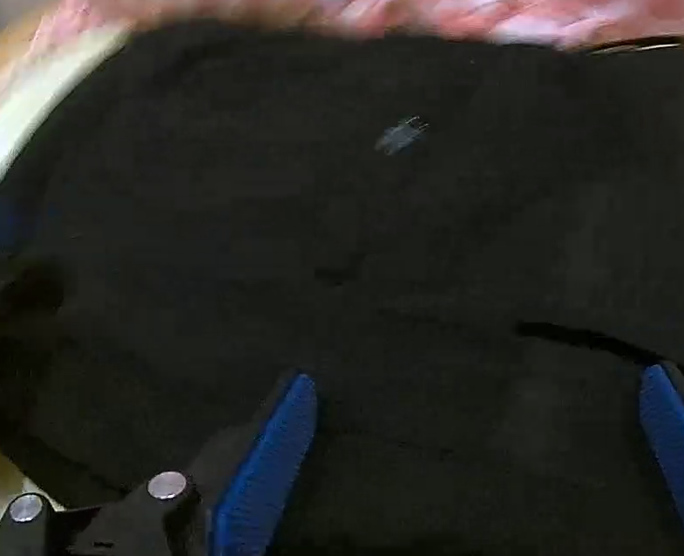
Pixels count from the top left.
Query: Give me the range from the camera to pixel (616, 336). [m]
Result: 0.12 m
Query: Would you say pixel (653, 346) or pixel (343, 184) is farther from the camera?
Result: pixel (343, 184)
Query: Work out how far pixel (178, 125) is from the camera's viewpoint. [m]
Result: 0.23 m
Query: Which is further into the scene, pixel (240, 7) or pixel (352, 197)?
Result: pixel (240, 7)
Query: What depth does the camera see pixel (51, 389) at, in m?
Result: 0.17 m
